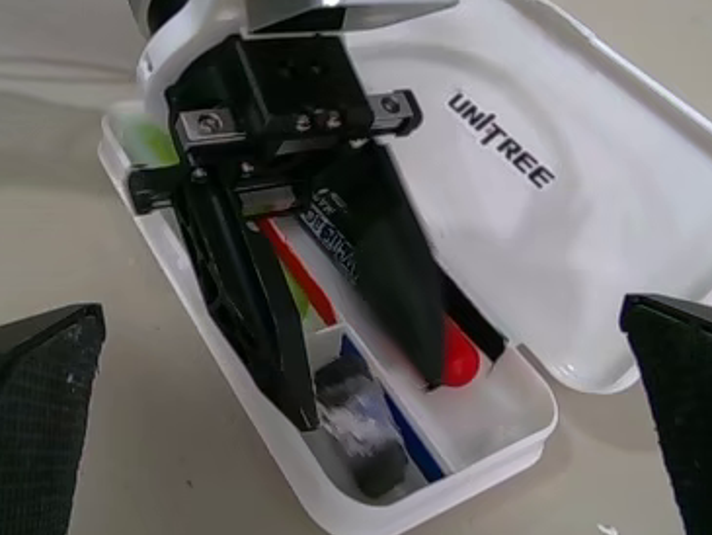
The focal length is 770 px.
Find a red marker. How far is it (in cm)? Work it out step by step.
Position in the image: (455, 360)
Edges: (460, 388), (463, 333)
Apparent span = sqrt((463 - 460)^2 + (388 - 333)^2) = 55 px
Real span ≈ 1.7 cm
Depth = focal length * real span / apparent span = 770 * 1.7 / 55 = 23.8 cm
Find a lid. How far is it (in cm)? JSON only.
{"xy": [607, 204], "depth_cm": 25.2}
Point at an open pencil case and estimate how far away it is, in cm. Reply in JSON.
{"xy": [473, 455], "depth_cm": 22.8}
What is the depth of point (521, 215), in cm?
26.7
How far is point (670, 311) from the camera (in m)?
0.093
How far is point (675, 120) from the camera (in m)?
0.243
